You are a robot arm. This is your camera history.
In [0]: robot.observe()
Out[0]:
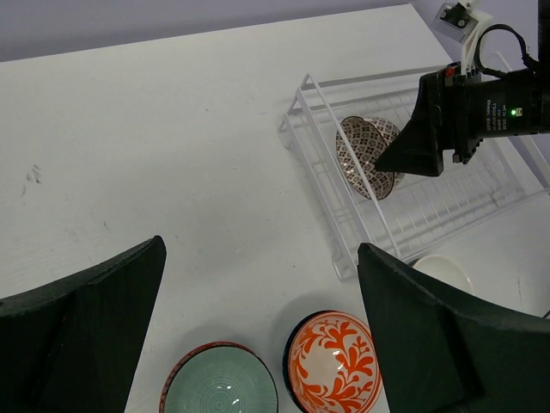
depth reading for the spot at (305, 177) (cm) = 53.0
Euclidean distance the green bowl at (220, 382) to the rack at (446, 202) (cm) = 48.9
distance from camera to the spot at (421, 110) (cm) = 33.1
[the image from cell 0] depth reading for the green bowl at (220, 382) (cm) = 35.2
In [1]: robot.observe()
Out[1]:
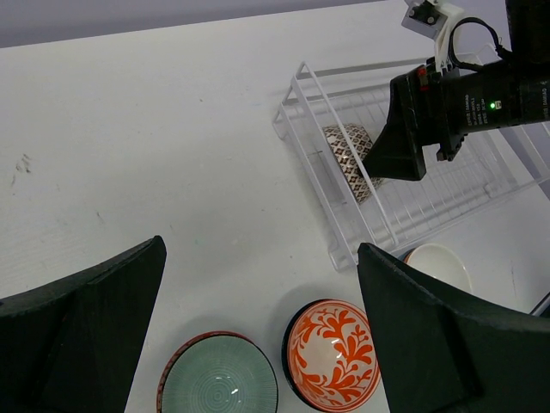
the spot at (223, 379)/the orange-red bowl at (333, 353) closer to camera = spot at (223, 379)
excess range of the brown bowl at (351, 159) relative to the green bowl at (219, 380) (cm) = 5.5
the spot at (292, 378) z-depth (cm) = 34.8
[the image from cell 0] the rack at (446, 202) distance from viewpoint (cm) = 60.6
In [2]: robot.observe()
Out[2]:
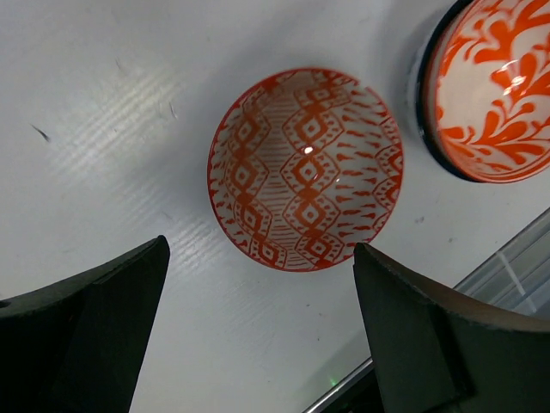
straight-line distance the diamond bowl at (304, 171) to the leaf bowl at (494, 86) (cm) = 14.6
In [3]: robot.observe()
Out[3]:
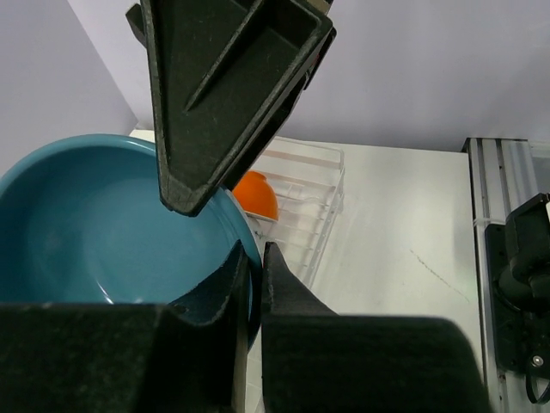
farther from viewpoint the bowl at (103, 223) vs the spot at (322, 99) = spot at (322, 99)
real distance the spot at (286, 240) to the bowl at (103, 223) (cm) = 37.9
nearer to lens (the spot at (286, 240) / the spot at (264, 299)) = spot at (264, 299)
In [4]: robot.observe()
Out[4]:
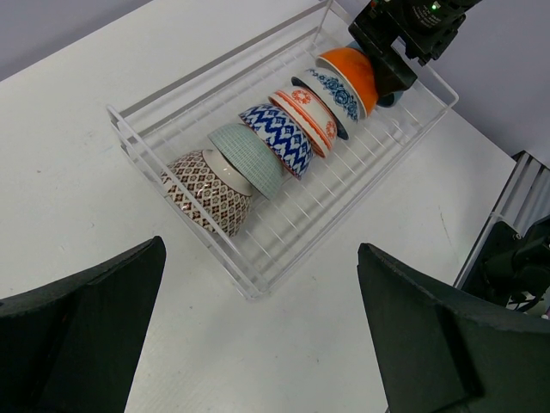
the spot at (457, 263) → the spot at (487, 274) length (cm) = 4.5
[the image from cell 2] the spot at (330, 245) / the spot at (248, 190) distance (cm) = 6.5
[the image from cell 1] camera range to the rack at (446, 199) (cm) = 60.9
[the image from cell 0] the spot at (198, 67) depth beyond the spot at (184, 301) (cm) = 13.0
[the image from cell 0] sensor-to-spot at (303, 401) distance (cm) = 35.2
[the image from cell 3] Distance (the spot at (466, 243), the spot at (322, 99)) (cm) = 33.6
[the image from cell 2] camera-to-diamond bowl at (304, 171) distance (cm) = 23.7
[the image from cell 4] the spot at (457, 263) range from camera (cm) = 54.3
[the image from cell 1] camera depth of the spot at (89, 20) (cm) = 47.8
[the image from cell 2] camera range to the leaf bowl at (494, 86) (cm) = 23.4
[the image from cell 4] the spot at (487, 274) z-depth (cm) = 52.3
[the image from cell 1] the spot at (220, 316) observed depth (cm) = 40.8
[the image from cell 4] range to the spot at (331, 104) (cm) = 42.6
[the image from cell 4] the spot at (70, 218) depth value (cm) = 43.1
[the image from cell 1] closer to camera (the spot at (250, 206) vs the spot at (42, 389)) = spot at (42, 389)
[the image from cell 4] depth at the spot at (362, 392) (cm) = 43.9
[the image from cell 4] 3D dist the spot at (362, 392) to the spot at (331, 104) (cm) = 37.5
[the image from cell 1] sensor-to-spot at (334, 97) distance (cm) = 60.7
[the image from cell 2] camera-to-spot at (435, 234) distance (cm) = 29.1
